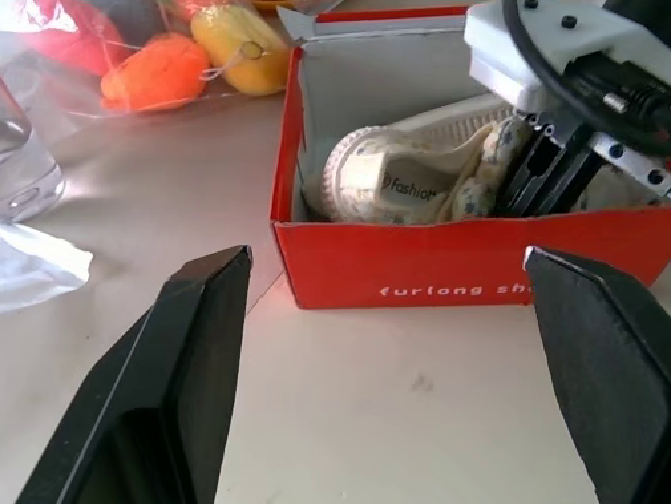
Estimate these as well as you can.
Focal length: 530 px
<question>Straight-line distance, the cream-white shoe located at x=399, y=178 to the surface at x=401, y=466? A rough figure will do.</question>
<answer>Approx. 0.13 metres.</answer>
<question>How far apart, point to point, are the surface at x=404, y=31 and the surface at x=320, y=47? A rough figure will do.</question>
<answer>Approx. 0.05 metres.</answer>
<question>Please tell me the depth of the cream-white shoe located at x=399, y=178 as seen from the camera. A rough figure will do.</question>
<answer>Approx. 0.25 metres.</answer>
